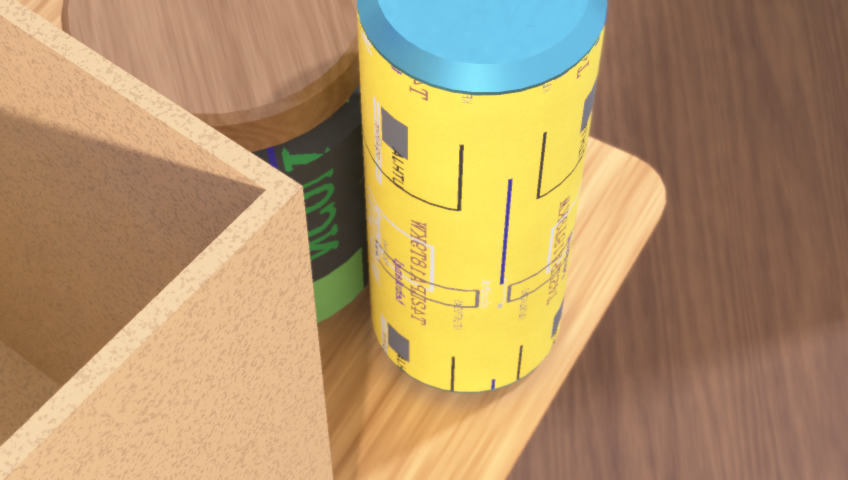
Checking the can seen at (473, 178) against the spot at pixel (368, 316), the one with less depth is the can seen at (473, 178).
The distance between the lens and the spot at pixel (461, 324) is 38.3 centimeters.
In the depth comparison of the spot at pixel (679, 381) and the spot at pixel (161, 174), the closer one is the spot at pixel (161, 174).
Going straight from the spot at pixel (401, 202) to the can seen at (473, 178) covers 2.5 centimeters.
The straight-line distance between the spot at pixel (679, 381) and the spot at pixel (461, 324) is 91.7 centimeters.
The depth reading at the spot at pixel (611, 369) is 127.8 centimeters.
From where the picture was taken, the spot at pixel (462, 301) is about 37.4 centimeters away.
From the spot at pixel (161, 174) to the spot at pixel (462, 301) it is 12.2 centimeters.
